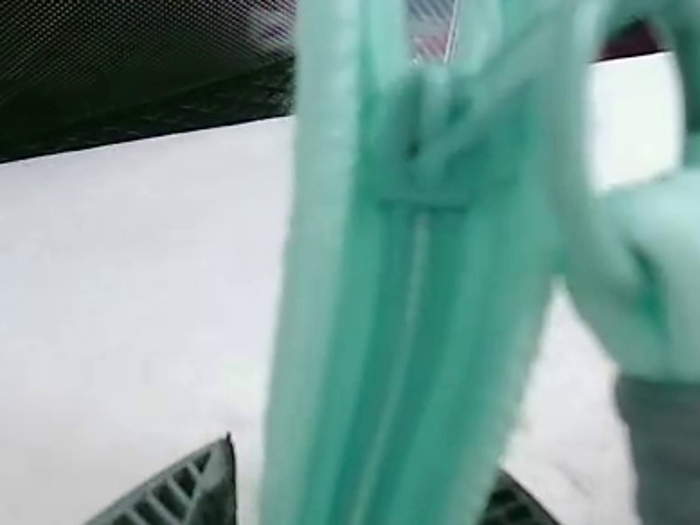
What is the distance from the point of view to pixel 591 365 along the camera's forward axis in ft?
1.000

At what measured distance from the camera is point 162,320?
0.327 m

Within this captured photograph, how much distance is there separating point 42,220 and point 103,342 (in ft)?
0.306

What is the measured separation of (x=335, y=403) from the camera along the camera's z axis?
0.301 ft

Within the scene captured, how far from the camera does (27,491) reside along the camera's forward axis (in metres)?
0.267

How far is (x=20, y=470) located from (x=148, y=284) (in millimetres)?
99

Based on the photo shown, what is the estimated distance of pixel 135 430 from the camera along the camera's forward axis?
28.6cm

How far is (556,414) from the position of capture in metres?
0.289

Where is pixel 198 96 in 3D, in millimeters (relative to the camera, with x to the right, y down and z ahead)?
(-121, -133, 652)

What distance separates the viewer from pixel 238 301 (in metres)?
0.335

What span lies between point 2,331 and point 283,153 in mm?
163

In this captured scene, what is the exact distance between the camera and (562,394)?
0.969 feet

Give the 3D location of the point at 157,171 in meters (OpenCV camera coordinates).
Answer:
(-0.097, -0.046, 0.407)

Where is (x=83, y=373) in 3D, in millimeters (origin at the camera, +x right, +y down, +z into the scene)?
(-103, 43, 307)

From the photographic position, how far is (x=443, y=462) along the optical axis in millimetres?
91
